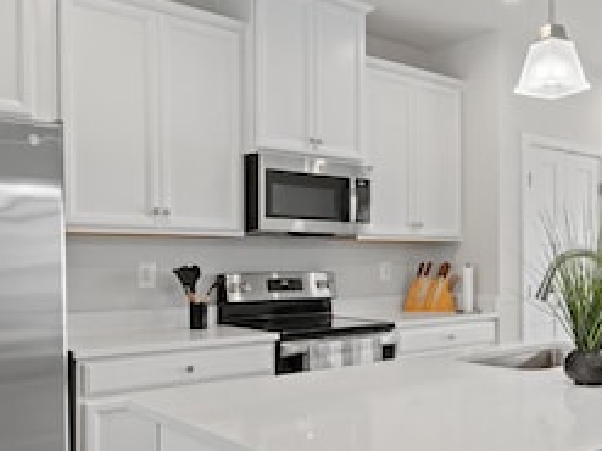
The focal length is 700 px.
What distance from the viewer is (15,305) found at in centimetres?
261

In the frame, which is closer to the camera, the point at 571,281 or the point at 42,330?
the point at 571,281

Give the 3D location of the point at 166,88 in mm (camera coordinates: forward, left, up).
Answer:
(3457, 601, 632)

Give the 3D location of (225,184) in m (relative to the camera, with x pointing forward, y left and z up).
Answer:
(3.63, 0.35, 0.20)

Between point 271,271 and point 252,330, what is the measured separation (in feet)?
2.37

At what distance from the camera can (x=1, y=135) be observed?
263cm

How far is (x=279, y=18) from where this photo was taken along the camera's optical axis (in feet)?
12.2

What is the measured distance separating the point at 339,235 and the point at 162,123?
1.15 meters

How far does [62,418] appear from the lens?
2.68m

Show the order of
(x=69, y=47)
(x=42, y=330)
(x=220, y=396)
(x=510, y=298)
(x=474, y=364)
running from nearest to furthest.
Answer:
1. (x=220, y=396)
2. (x=474, y=364)
3. (x=42, y=330)
4. (x=69, y=47)
5. (x=510, y=298)

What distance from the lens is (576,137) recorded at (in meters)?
4.91

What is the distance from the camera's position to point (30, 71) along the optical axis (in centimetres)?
312

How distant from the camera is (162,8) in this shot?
136 inches

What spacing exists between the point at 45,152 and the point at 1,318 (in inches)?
23.9

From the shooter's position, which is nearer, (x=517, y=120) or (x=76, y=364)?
(x=76, y=364)

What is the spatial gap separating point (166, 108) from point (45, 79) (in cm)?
53

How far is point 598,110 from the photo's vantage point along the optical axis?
511cm

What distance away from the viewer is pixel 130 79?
337cm

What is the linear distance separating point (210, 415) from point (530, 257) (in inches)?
137

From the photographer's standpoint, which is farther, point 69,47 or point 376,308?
point 376,308

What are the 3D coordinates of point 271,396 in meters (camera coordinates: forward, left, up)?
(1.74, 0.06, -0.43)

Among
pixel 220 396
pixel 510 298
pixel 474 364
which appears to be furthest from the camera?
pixel 510 298

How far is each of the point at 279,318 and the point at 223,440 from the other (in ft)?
8.24
